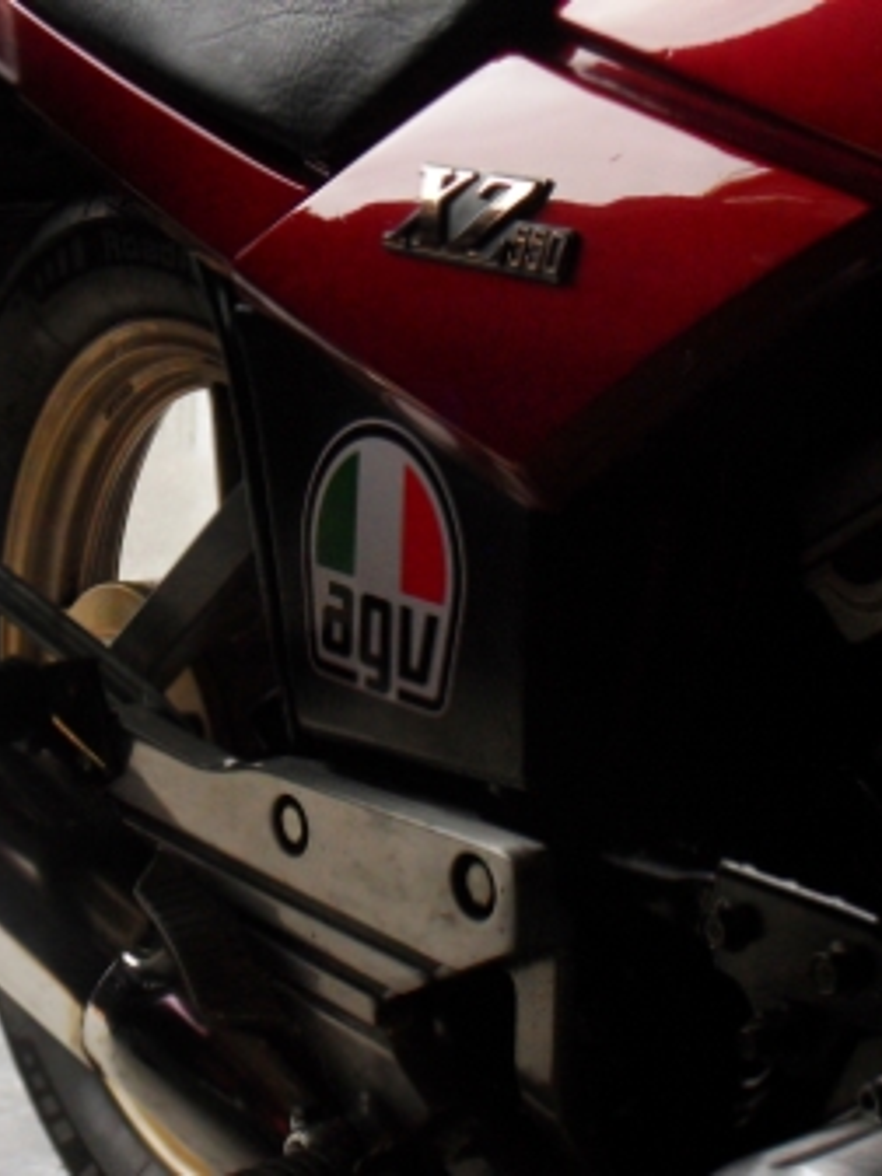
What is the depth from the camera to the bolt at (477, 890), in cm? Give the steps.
Edges: (465, 852), (483, 920)
Actual size parallel to the image plane ≈ 2.4 cm
Apparent size = sqrt((483 - 465)^2 + (920 - 852)^2) = 70 px
Focal length ≈ 2350 px
Depth = focal length * actual size / apparent size = 2350 * 2.4 / 70 = 80.6 cm
